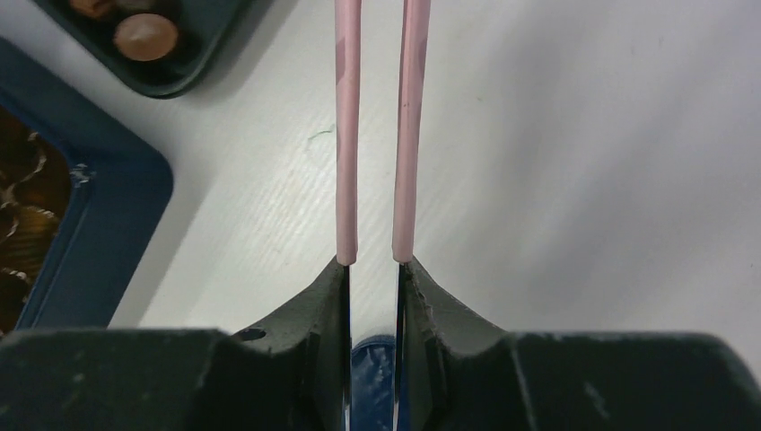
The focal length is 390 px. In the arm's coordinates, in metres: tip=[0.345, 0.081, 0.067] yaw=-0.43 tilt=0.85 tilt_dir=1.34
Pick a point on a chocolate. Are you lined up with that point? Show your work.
Chocolate: at (146, 35)
Where the gripper would land if lowered straight down: (400, 241)
Offset right in the image ≈ -0.140 m
Offset up in the image ≈ 0.113 m
Image right, in the arm's axes = (cos(yaw), sin(yaw)) = (cos(-0.43), sin(-0.43)) = (0.909, -0.417)
Image up, in the arm's axes = (-sin(yaw), cos(yaw)) = (0.417, 0.909)
Move = offset right × image right + offset up × image up = -0.140 × (0.909, -0.417) + 0.113 × (0.417, 0.909) = (-0.080, 0.161) m
Goal = tip + move = (0.345, 0.081) + (-0.080, 0.161) = (0.265, 0.242) m
Distance to move = √((-0.080)² + 0.161²) = 0.180 m
Lined up (within 0.02 m)? 0.180 ≥ 0.02, so no
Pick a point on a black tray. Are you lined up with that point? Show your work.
Black tray: at (162, 78)
Where the gripper would land if lowered straight down: (400, 241)
Offset right in the image ≈ -0.138 m
Offset up in the image ≈ 0.092 m
Image right, in the arm's axes = (cos(yaw), sin(yaw)) = (cos(-0.43), sin(-0.43)) = (0.909, -0.417)
Image up, in the arm's axes = (-sin(yaw), cos(yaw)) = (0.417, 0.909)
Move = offset right × image right + offset up × image up = -0.138 × (0.909, -0.417) + 0.092 × (0.417, 0.909) = (-0.087, 0.141) m
Goal = tip + move = (0.345, 0.081) + (-0.087, 0.141) = (0.258, 0.222) m
Distance to move = √((-0.087)² + 0.141²) = 0.166 m
Lined up (within 0.02 m)? 0.166 ≥ 0.02, so no
